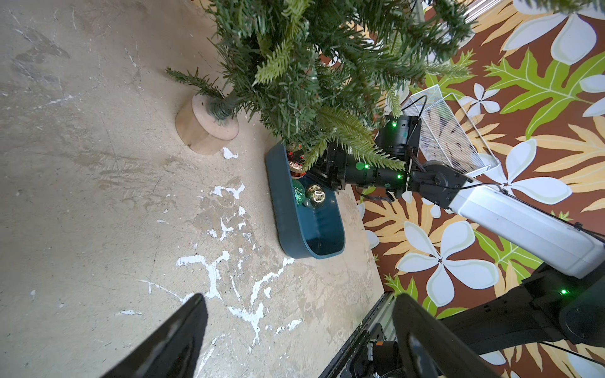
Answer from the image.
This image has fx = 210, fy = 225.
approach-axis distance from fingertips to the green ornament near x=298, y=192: 11.4 in
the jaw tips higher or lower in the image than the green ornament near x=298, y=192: lower
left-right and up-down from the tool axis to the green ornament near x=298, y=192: left 0.2 in, then down 4.0 in
